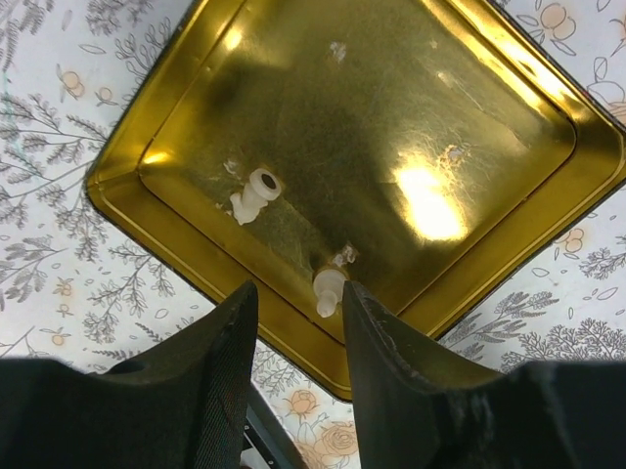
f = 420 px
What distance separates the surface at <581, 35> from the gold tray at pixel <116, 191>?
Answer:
23.0 cm
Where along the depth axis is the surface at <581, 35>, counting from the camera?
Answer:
19.5 cm
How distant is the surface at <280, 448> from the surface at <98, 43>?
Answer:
26.5 cm
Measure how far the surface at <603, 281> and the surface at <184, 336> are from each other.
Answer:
23.2 cm
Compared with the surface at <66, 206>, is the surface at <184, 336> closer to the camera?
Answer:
yes
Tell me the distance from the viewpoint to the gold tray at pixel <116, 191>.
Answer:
20.5 cm
